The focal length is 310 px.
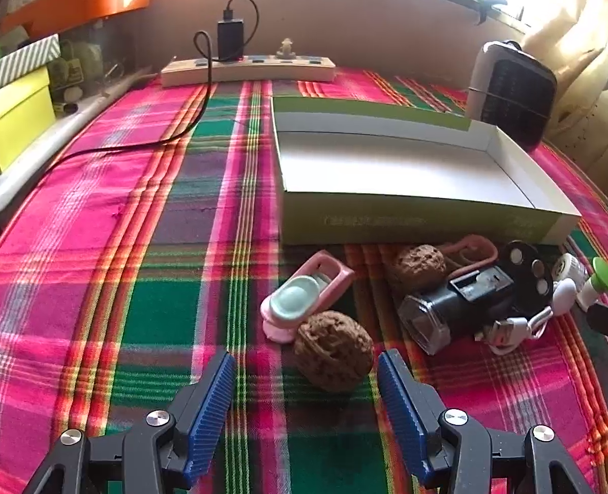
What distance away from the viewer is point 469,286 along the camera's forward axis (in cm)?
13.5

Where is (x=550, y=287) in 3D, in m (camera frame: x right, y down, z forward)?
(0.150, 0.021, 0.146)

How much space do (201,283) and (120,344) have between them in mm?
51

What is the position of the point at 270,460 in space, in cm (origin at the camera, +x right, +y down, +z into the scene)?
(-1.2, 7.8, 9.5)

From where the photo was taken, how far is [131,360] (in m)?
0.12

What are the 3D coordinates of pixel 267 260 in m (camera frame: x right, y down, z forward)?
(-0.019, 0.007, 0.163)

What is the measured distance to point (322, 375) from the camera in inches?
4.15

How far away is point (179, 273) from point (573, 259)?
0.809 ft

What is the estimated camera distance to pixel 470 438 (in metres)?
0.06

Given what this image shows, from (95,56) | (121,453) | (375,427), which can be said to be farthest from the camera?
(95,56)

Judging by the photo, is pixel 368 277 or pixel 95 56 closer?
pixel 368 277

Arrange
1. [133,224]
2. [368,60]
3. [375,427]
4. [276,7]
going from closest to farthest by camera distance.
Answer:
1. [375,427]
2. [133,224]
3. [276,7]
4. [368,60]

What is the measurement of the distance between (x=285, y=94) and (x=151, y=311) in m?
0.32

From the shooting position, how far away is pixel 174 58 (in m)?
0.51

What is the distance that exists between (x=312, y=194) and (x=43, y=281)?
0.539ft

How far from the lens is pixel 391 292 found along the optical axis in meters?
0.15

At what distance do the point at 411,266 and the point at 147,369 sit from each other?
0.13 m

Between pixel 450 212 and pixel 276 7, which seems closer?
pixel 450 212

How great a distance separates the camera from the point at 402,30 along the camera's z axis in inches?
19.61

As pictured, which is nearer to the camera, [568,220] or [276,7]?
[568,220]

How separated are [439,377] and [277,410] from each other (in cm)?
7.3

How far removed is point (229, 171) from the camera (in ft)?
0.72

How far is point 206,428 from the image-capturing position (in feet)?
0.25
